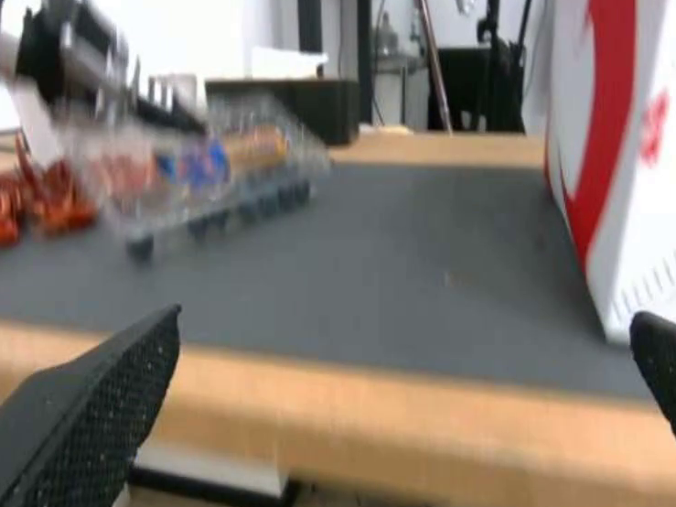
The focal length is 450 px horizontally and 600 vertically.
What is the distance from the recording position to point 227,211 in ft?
1.237

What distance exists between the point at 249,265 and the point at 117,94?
0.165 meters

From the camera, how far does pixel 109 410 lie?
0.263 ft

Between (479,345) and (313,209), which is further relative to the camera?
(313,209)

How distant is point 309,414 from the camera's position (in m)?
0.182

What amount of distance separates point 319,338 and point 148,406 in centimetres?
14.1

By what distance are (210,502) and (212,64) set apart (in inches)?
33.65

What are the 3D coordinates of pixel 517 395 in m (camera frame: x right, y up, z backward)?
(0.076, -0.045, -0.182)

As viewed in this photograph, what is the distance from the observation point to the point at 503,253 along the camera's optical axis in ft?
1.025

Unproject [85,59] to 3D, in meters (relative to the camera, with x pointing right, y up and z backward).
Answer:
(-0.192, 0.111, -0.357)

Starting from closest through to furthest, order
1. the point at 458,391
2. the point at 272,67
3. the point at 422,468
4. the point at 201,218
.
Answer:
the point at 422,468
the point at 458,391
the point at 201,218
the point at 272,67

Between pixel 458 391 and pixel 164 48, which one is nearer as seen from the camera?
pixel 458 391

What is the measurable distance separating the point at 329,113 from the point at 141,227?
1.331 feet

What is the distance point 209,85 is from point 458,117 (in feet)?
6.683

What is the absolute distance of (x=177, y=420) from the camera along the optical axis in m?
0.195

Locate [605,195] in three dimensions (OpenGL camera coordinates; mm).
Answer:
(132, 21, -212)

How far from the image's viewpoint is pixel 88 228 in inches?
16.11

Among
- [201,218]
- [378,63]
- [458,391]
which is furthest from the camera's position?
[378,63]

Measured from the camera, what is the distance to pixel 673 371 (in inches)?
3.34

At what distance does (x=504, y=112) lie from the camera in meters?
1.737

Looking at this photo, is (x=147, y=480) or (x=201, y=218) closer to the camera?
(x=201, y=218)

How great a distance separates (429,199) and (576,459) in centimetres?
30.2

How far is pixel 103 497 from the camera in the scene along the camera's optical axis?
79 millimetres
